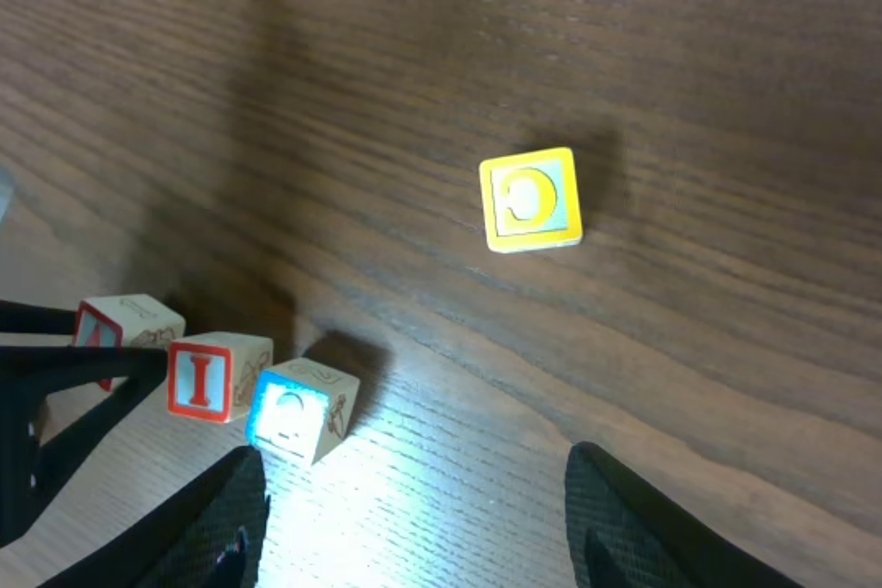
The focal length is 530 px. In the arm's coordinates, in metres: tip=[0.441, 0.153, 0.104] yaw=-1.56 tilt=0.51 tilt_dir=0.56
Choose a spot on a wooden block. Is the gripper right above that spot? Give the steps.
Wooden block: at (299, 423)
Where the gripper would land: (491, 382)
Gap right in the image ~ -0.066 m
Gap up in the image ~ -0.013 m
Image right, in the arm's axes = (cos(yaw), sin(yaw)) = (cos(-1.56), sin(-1.56)) = (0.011, -1.000)
Image up, in the arm's axes = (-sin(yaw), cos(yaw)) = (1.000, 0.011)
Move = gap right * image right + gap up * image up = -0.066 * (0.011, -1.000) + (-0.013) * (1.000, 0.011) = (-0.014, 0.066) m
Goal = tip + move = (0.441, 0.153) + (-0.014, 0.066) = (0.427, 0.219) m
Distance to move = sqrt((-0.014)**2 + 0.066**2) = 0.067 m
Lined up (within 0.02 m)? 0.067 >= 0.02, so no
